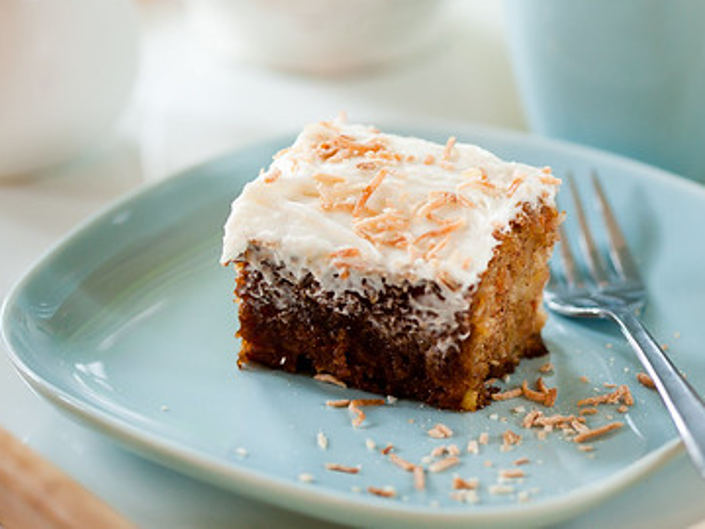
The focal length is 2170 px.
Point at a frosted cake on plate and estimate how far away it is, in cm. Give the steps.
Pixel: (394, 263)
Edges: (226, 247), (543, 279)
Apparent size = √((543 − 226)² + (279 − 247)²) = 319 px
True size ≈ 7.5 cm
Distance from the camera = focal length × true size / apparent size = 2170 × 7.5 / 319 = 51.0 cm
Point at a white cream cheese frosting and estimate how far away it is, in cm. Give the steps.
Pixel: (382, 212)
Edges: (230, 216), (551, 204)
Apparent size = √((551 − 230)² + (216 − 204)²) = 321 px
True size ≈ 7.5 cm
Distance from the camera = focal length × true size / apparent size = 2170 × 7.5 / 321 = 50.7 cm
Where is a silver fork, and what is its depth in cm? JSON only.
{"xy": [623, 306], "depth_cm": 53.2}
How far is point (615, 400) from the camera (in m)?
0.507
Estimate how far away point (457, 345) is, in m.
0.500
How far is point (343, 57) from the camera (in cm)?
65.3
